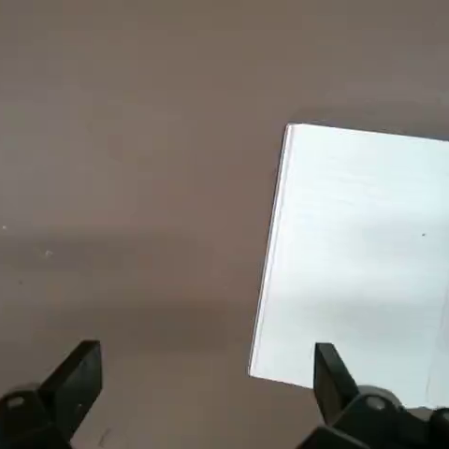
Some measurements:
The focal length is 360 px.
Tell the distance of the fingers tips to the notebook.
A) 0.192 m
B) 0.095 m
A
